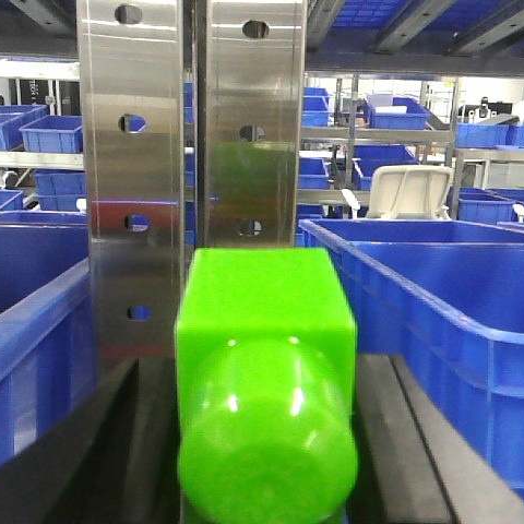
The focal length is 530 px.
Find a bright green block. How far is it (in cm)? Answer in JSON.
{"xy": [266, 329], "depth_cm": 9.1}
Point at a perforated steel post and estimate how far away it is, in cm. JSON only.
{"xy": [163, 164], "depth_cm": 25.2}
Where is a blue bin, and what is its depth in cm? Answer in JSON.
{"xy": [485, 329], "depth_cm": 27.0}
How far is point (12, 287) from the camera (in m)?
0.654
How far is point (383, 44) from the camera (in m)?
0.933
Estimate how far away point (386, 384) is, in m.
0.098
